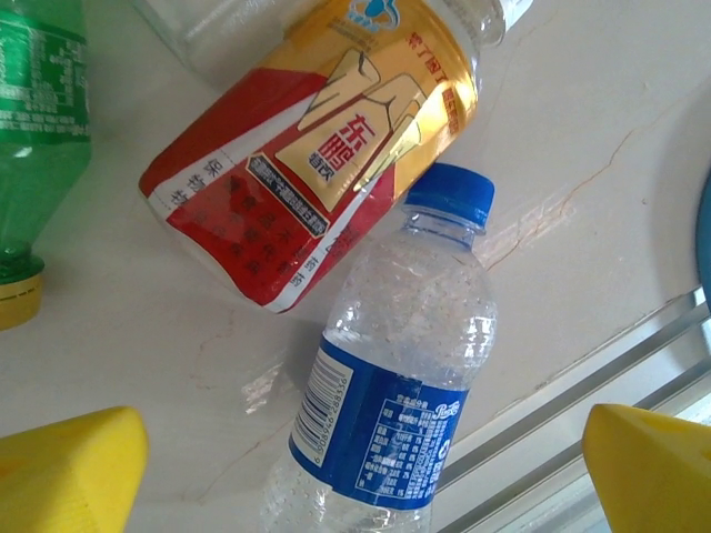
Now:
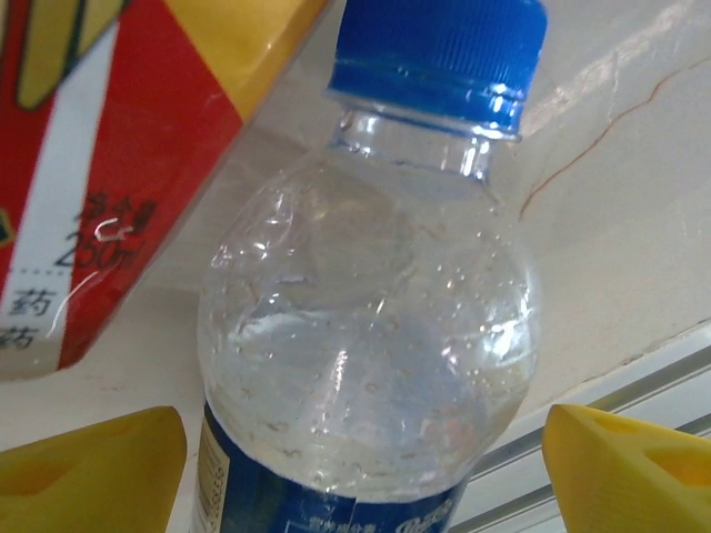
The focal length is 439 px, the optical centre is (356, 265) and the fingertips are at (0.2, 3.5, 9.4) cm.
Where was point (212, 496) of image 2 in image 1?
[333, 400]
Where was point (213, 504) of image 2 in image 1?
[334, 405]
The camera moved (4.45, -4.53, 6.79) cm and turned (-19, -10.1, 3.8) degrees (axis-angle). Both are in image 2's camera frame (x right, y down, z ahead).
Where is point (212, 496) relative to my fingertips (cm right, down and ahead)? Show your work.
In image 1: (333, 400)
Lens distortion: small
Without the rotation = (333, 400) rotated by (19, 10.1, -3.8) degrees = (415, 249)
Parallax in y = 249 − 496 = -247 px
Pixels from centre = 249 − 265 = -16 px
Depth = (focal length × move down − pixels from centre × move ahead) / parallax = (439 × (-4.53) − (-16) × 6.79) / (-247) = (-1988.67 − (-108.64)) / (-247) = -1880.03 / (-247) = 7.6 cm
Right of the camera = (x − centre x) × depth / focal length = (212 − 356) × 7.6 / 439 = -2.5 cm
Down from the camera = (y − centre y) × depth / focal length = (496 − 265) × 7.6 / 439 = 4.0 cm
From the fingertips = (right, down, depth) − fingertips = (-2.5, 4.0, 7.6) − (0.2, 3.5, 9.4) = (-2.7, 0.5, -1.8) cm
Between the fingers? maybe
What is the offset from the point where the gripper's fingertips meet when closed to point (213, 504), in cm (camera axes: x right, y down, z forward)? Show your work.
In image 1: (334, 405)
Lens distortion: small
Without the rotation = (334, 405) rotated by (19, 10.1, -3.8) degrees = (416, 254)
Parallax in y = 254 − 504 = -250 px
Pixels from centre = 254 − 265 = -11 px
Depth = (focal length × move down − pixels from centre × move ahead) / parallax = (439 × (-4.53) − (-11) × 6.79) / (-250) = (-1988.67 − (-74.69)) / (-250) = -1913.98 / (-250) = 7.7 cm
Right of the camera = (x − centre x) × depth / focal length = (213 − 356) × 7.7 / 439 = -2.5 cm
Down from the camera = (y − centre y) × depth / focal length = (504 − 265) × 7.7 / 439 = 4.2 cm
From the fingertips = (right, down, depth) − fingertips = (-2.5, 4.2, 7.7) − (0.2, 3.5, 9.4) = (-2.7, 0.7, -1.7) cm
Between the fingers? maybe
